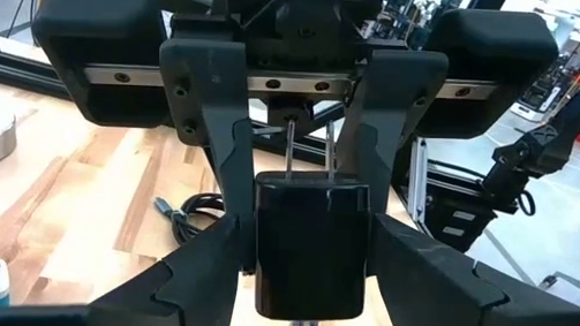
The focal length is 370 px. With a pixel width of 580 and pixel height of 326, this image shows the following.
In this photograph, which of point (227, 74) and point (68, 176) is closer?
point (227, 74)

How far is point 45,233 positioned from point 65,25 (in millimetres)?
316

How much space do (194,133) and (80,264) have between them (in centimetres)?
27.1

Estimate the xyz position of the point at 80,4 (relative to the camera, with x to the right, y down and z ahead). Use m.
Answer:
(-0.065, -0.049, 0.112)

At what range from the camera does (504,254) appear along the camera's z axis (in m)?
2.468

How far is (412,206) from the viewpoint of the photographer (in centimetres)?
68.5

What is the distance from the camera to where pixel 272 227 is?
0.103 meters

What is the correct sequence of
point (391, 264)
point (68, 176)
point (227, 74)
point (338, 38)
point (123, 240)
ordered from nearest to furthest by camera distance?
point (391, 264) → point (227, 74) → point (338, 38) → point (123, 240) → point (68, 176)

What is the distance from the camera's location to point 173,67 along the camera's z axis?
4.51 inches

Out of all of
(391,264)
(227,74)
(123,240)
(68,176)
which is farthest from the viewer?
(68,176)

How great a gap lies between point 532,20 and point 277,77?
92 mm

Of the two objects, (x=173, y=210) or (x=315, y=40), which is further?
(x=173, y=210)

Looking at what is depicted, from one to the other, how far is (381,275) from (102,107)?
130 millimetres

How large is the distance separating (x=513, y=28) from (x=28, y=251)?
1.287ft

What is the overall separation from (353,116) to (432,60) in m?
0.033

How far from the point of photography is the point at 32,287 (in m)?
0.298

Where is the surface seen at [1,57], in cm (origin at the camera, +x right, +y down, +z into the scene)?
(-49.5, -18.2, 61.3)

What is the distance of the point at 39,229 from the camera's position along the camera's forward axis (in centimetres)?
35.3

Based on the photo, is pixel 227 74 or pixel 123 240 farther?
pixel 123 240

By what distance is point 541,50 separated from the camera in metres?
0.131

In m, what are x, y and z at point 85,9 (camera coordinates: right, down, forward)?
(-0.062, -0.047, 0.111)

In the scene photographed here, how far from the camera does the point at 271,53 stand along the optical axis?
13.7 cm

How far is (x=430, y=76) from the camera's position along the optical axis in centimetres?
12.8
